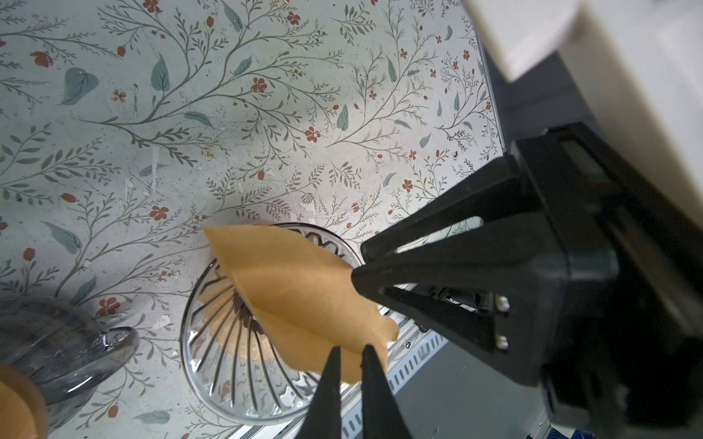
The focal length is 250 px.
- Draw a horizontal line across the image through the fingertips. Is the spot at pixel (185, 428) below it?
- Yes.
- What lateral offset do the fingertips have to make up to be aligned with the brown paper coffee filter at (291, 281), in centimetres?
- About 2.8 cm left.
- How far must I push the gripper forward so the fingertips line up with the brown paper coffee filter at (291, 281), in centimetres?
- 3.5 cm along the approach axis.
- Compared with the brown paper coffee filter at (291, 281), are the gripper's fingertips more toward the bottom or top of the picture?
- The gripper's fingertips are closer to the bottom edge than the brown paper coffee filter at (291, 281).
